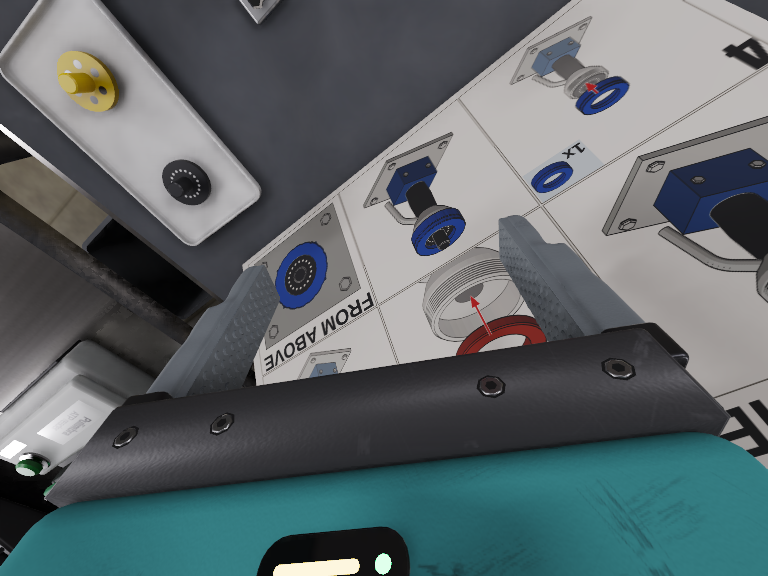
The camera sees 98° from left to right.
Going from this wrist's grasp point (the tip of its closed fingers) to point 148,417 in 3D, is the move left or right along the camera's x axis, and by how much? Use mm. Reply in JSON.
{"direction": "left", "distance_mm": 48}

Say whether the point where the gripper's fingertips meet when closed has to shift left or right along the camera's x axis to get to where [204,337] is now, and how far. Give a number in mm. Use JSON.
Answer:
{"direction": "left", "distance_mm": 59}

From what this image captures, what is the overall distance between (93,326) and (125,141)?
0.21 m

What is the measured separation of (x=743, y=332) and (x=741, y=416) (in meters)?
0.04

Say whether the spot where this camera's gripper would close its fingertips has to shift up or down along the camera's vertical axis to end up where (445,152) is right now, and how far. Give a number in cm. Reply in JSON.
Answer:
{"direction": "up", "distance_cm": 9.8}

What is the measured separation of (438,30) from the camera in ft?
0.88

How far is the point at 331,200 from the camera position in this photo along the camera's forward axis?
1.088 ft

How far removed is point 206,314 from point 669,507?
132mm

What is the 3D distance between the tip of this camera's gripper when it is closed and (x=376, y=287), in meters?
0.12

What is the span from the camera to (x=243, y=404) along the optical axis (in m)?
0.07

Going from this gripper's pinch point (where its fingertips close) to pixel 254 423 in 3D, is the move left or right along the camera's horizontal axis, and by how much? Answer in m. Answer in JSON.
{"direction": "left", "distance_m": 0.023}

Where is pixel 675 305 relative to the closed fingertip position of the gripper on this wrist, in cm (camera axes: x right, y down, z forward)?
(14.6, 2.1, 1.5)

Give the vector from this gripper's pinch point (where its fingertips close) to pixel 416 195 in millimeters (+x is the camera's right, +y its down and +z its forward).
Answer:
(28, -64, 124)

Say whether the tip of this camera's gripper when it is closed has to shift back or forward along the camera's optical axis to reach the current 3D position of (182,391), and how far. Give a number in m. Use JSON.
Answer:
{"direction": "back", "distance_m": 0.059}

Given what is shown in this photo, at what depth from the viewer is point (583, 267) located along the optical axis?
0.330ft

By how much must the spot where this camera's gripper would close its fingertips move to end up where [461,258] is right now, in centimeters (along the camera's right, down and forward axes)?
(5.6, -0.9, 8.5)

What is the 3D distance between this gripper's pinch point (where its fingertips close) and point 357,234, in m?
0.15

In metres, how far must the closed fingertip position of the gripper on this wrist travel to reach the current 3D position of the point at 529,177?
0.14

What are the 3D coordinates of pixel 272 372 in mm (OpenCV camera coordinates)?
(-101, 76, 303)

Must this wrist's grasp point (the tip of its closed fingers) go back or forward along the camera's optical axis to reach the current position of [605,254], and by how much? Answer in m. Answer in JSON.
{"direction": "forward", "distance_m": 0.038}
